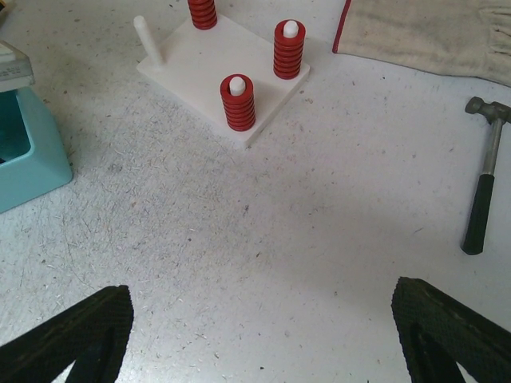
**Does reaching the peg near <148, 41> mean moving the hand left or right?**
left

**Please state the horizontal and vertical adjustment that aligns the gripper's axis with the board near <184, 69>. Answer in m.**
0.083 m to the left, then 0.038 m up

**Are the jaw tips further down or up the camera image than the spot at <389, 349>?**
up

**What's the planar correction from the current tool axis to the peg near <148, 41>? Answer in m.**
0.110 m to the left, then 0.067 m up

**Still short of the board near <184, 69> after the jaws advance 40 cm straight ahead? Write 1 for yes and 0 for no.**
0

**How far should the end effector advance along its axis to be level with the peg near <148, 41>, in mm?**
268 mm

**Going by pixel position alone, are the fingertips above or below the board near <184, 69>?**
below

